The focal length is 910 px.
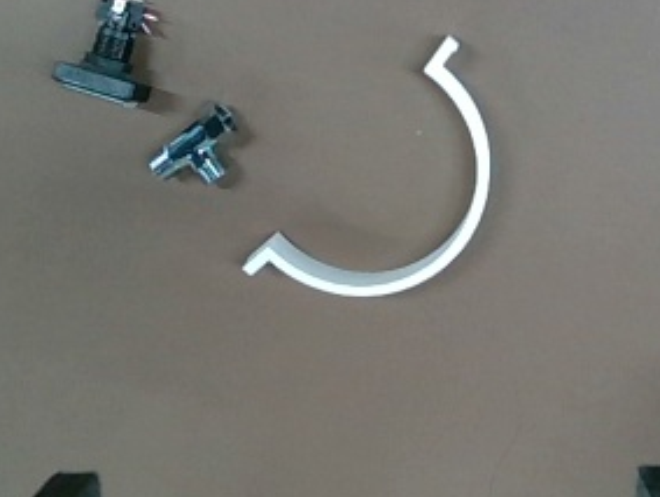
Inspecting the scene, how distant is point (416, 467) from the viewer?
2.038 feet

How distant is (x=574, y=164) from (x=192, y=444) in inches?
12.53

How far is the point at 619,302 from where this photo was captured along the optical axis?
1.853 feet

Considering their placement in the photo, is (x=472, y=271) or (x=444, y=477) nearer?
(x=472, y=271)

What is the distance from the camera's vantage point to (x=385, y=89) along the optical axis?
21.63 inches

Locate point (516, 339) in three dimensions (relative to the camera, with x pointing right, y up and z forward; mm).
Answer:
(121, -58, 583)

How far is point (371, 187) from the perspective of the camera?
56.9 centimetres

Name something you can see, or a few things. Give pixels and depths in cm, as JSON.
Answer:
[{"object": "white curved strip", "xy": [455, 236], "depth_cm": 56.0}]

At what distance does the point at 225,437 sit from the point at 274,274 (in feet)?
0.40

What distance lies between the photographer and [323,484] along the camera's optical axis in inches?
25.02

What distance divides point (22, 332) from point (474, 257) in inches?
12.08

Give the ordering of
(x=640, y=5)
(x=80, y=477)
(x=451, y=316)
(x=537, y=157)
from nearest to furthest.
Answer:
(x=80, y=477)
(x=640, y=5)
(x=537, y=157)
(x=451, y=316)

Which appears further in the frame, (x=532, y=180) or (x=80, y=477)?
(x=532, y=180)

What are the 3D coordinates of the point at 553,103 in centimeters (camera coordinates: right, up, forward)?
(13.6, 8.8, 53.5)

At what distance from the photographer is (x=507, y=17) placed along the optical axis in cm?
52.5

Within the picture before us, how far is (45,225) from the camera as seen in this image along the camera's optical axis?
0.61m

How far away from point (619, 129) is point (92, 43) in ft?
1.08

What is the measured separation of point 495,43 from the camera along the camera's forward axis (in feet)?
1.74
